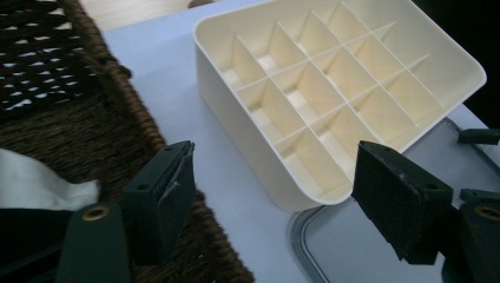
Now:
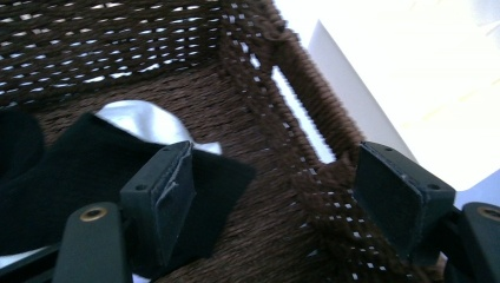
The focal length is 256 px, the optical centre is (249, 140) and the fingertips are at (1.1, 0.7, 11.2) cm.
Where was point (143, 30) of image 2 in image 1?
out of view
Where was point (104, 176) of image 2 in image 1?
out of view
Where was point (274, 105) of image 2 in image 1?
[146, 137]
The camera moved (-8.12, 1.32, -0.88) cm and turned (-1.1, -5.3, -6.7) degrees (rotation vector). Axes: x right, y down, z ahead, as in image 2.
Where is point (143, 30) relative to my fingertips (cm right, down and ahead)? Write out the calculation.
In image 1: out of view, so can't triangulate
Depth ≈ 21.1 cm
Right of the camera = (x - centre x) × depth / focal length = (143 - 249) × 21.1 / 256 = -8.7 cm
Down from the camera = (y - centre y) × depth / focal length = (30 - 140) × 21.1 / 256 = -9.1 cm
Offset = (right, down, depth) - fingertips = (-8.7, -9.1, 21.1) - (1.1, 0.7, 11.2) = (-9.8, -9.8, 9.9) cm
If I closed now, would that point be between the fingertips? no
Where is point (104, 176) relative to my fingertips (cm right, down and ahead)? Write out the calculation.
In image 1: out of view, so can't triangulate
Depth ≈ 17.2 cm
Right of the camera = (x - centre x) × depth / focal length = (104 - 249) × 17.2 / 256 = -9.7 cm
Down from the camera = (y - centre y) × depth / focal length = (176 - 140) × 17.2 / 256 = 2.4 cm
Offset = (right, down, depth) - fingertips = (-9.7, 2.4, 17.2) - (1.1, 0.7, 11.2) = (-10.8, 1.7, 6.0) cm
If I closed now, would that point be between the fingertips? no
